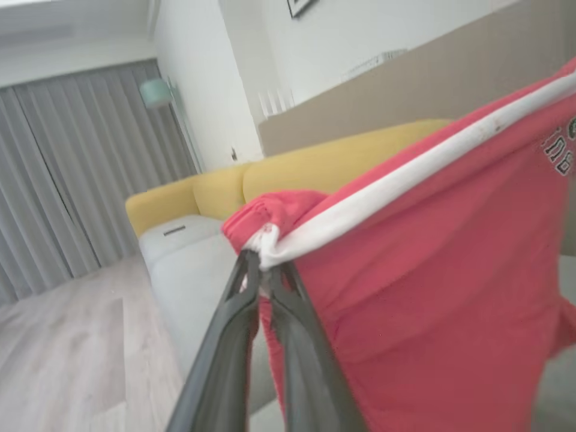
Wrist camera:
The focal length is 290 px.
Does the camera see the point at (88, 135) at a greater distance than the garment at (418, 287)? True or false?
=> True.
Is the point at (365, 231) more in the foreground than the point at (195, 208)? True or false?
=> True.
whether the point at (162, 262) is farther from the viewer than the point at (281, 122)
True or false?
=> False.
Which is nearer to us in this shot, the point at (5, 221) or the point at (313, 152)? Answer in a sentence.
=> The point at (313, 152) is closer to the camera.
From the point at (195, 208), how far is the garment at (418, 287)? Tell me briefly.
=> Best guess: 2.78 m.
